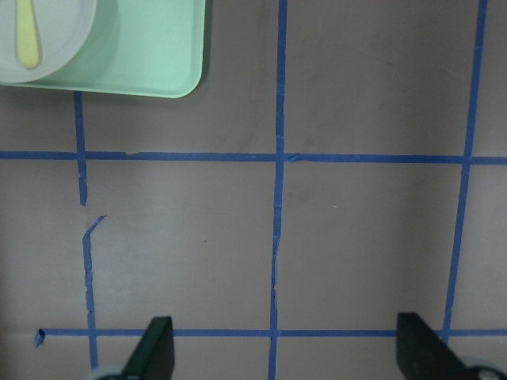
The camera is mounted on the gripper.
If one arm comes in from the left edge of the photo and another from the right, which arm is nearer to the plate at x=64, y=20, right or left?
Left
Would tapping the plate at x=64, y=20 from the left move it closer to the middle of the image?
Yes
